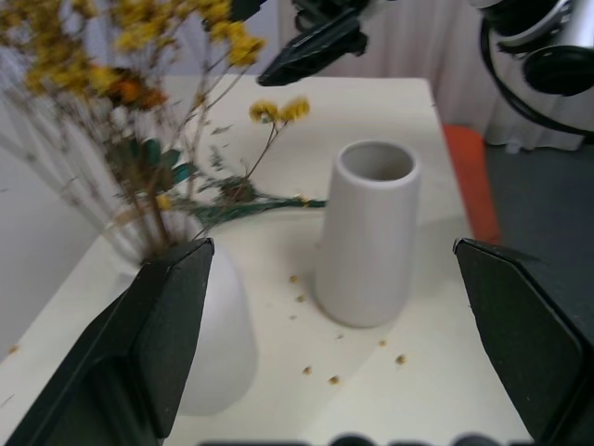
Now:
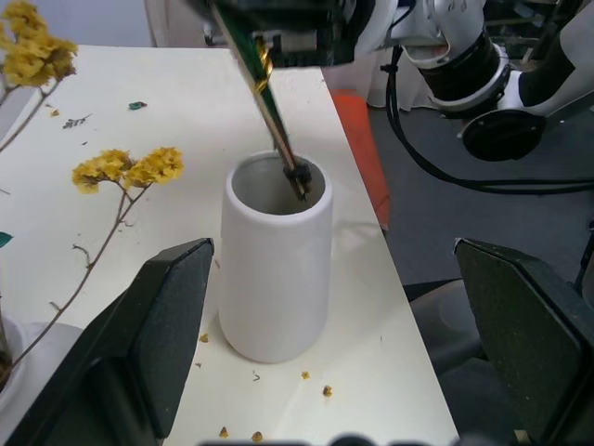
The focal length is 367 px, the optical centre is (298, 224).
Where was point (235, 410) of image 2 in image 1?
[318, 356]
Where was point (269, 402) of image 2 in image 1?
[348, 357]
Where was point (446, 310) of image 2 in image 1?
hidden
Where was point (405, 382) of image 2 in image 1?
[477, 369]
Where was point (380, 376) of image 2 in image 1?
[453, 359]
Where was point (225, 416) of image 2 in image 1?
[309, 359]
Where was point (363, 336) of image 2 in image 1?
[441, 323]
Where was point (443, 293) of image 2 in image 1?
hidden
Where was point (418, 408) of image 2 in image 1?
[487, 394]
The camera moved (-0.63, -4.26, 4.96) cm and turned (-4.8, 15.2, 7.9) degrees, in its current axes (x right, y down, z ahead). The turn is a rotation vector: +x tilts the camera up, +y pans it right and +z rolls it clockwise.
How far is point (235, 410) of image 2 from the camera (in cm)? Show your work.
Same point in image 1: (318, 356)
Lens distortion: small
Without the rotation = (318, 356) rotated by (4.8, -15.2, -7.9) degrees = (236, 327)
Shift in y = 327 - 410 = -83 px
Pixels from centre = 327 - 224 = 103 px
Depth = (focal length × move down - pixels from centre × move ahead) / shift = (367 × (-4.26) - 103 × 4.96) / (-83) = (-1563.42 - 510.88) / (-83) = -2074.3 / (-83) = 25.0 cm
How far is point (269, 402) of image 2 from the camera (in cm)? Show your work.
Same point in image 1: (348, 357)
Lens distortion: small
Without the rotation = (348, 357) rotated by (4.8, -15.2, -7.9) degrees = (266, 321)
Shift in y = 321 - 402 = -81 px
Pixels from centre = 321 - 224 = 97 px
Depth = (focal length × move down - pixels from centre × move ahead) / shift = (367 × (-4.26) - 97 × 4.96) / (-81) = (-1563.42 - 481.12) / (-81) = -2044.54 / (-81) = 25.2 cm
